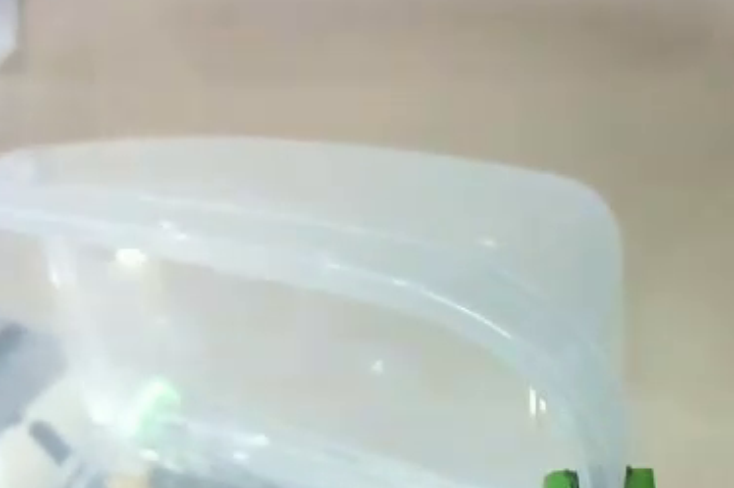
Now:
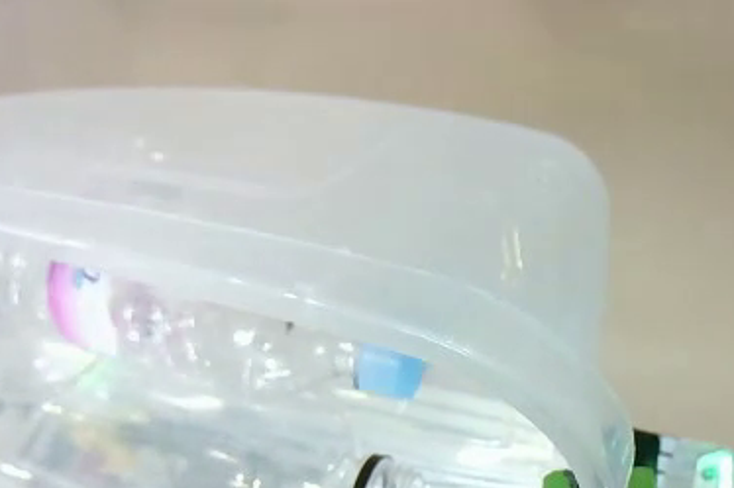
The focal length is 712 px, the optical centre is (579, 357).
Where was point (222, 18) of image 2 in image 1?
[274, 122]
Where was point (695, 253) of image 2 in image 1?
[697, 373]
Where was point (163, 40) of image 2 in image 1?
[219, 134]
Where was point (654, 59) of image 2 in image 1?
[664, 194]
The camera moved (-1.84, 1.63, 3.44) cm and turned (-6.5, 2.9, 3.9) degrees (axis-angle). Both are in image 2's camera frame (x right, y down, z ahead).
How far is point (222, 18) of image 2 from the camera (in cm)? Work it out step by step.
Same point in image 1: (274, 122)
Lens distortion: too large to triangulate
Depth by eye ≈ 34.3 cm
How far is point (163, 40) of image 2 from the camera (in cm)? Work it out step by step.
Same point in image 1: (219, 134)
Lens distortion: too large to triangulate
Depth by eye ≈ 35.2 cm
